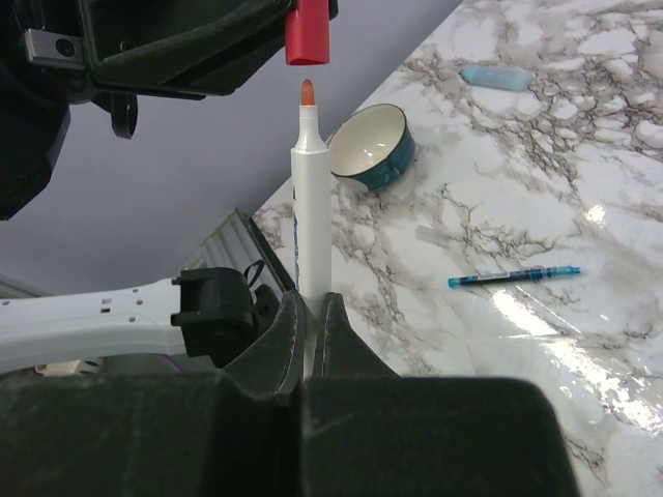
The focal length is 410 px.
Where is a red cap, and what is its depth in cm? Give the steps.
Position in the image: (307, 23)
Edge pixels: (285, 32), (328, 32)
Apparent size = 328 − 285 = 43 px
Real size ≈ 1.2 cm
Depth = focal length × real size ÷ apparent size = 410 × 1.2 ÷ 43 = 11.4 cm
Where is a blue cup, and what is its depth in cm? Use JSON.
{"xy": [371, 147], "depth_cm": 53.0}
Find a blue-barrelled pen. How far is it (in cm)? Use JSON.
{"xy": [537, 273], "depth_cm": 36.5}
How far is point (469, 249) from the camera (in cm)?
42.1
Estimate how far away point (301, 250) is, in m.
0.14
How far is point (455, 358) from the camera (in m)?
0.38
